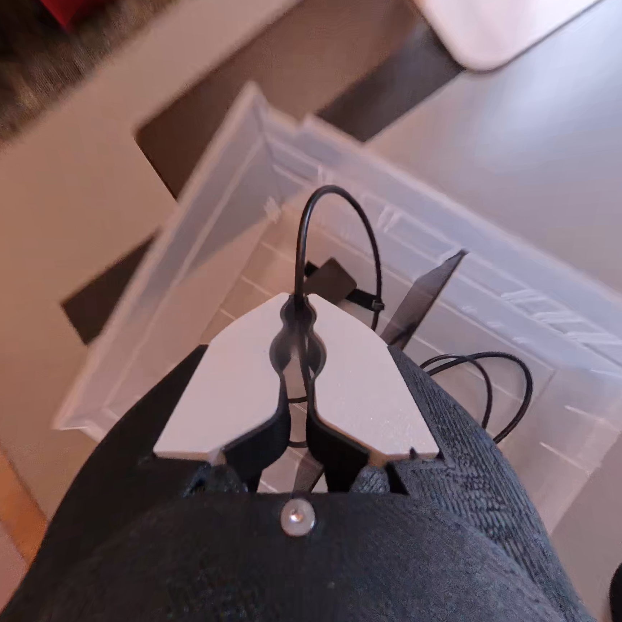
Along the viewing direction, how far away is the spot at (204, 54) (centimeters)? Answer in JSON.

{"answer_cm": 25.9}

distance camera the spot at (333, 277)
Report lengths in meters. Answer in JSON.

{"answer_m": 0.238}

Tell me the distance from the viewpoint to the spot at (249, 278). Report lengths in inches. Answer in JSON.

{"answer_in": 10.0}

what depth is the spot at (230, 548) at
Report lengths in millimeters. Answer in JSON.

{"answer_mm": 44}

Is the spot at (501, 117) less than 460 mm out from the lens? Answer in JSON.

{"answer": true}

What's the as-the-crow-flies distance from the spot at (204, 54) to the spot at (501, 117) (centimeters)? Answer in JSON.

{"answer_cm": 25.8}

